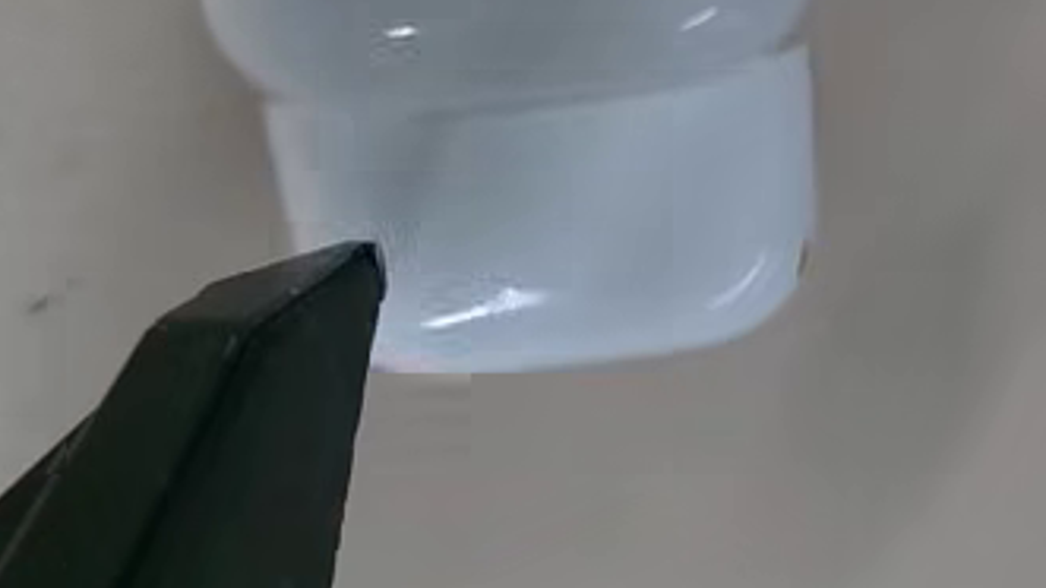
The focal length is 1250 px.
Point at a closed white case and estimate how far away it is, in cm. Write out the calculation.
Pixel: (516, 112)
Edges: (271, 131), (809, 77)
Apparent size = √((809 − 271)² + (131 − 77)²) = 541 px
True size ≈ 4.6 cm
Depth = focal length × true size ÷ apparent size = 1250 × 4.6 ÷ 541 = 10.6 cm
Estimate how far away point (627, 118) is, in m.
0.101
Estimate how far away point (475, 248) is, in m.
0.104
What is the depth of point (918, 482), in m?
0.141
